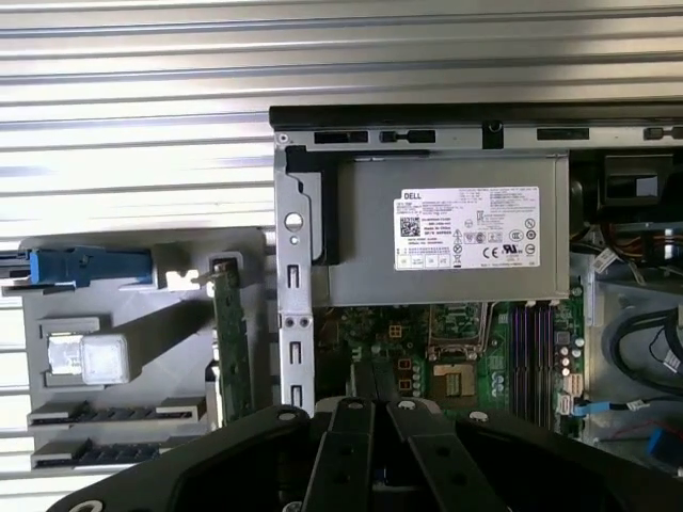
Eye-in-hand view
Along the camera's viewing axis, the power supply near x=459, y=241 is 22 cm out.
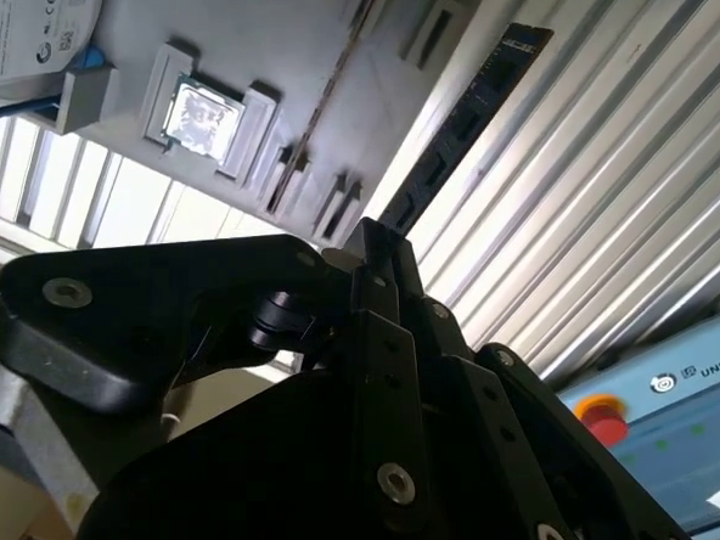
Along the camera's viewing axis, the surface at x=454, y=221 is 31 cm out.
